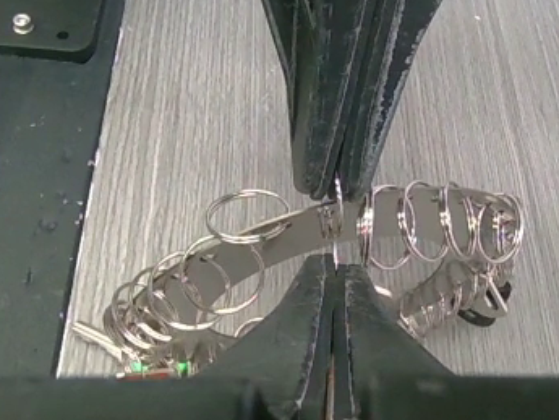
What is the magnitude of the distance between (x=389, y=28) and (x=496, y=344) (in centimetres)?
20.9

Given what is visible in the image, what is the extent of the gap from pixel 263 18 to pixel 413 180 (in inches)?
5.26

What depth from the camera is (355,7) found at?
0.12m

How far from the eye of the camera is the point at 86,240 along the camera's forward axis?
0.30 m

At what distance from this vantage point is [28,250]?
0.963 feet

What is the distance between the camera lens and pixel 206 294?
178mm

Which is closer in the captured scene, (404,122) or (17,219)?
(17,219)

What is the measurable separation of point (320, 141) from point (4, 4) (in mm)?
280

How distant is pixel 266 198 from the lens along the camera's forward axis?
0.32m

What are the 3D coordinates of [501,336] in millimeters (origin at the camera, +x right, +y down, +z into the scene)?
(105, 60, 293)

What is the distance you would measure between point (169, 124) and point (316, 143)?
0.21 m

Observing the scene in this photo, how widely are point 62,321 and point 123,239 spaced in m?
0.04

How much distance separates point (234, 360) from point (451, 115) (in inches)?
11.56

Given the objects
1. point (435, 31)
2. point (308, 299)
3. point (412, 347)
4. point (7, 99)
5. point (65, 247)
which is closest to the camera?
point (412, 347)

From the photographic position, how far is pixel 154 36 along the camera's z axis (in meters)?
0.36

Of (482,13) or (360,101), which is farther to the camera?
(482,13)

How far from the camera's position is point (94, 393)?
35 millimetres

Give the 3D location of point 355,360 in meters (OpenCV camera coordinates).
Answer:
(0.011, 0.021, 0.087)

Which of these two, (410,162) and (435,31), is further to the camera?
(435,31)

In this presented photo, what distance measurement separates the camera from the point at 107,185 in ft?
1.03

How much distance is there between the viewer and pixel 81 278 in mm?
290

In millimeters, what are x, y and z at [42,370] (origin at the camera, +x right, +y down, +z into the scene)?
(-96, 66, 270)

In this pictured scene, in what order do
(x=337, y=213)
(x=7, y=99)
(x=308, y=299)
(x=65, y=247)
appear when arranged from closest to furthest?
1. (x=308, y=299)
2. (x=337, y=213)
3. (x=65, y=247)
4. (x=7, y=99)
